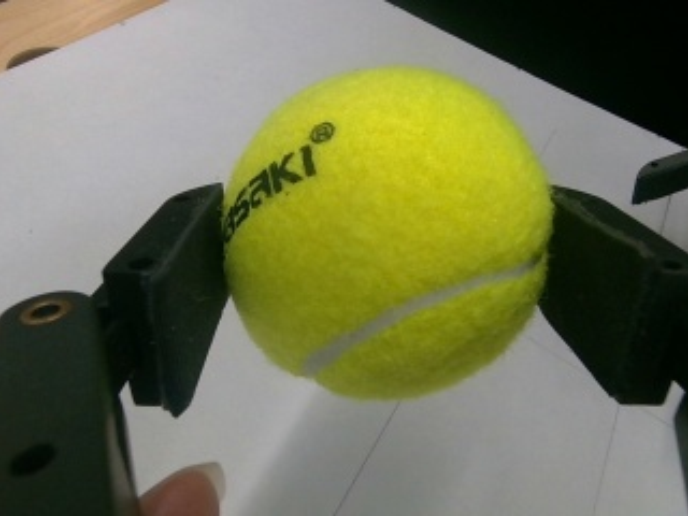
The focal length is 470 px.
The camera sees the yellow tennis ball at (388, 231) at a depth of 2.5 inches.
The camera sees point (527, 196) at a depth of 2.7 inches.
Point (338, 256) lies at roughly 2.5 inches from the camera.
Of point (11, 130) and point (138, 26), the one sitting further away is point (138, 26).
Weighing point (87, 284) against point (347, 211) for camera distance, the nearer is point (347, 211).
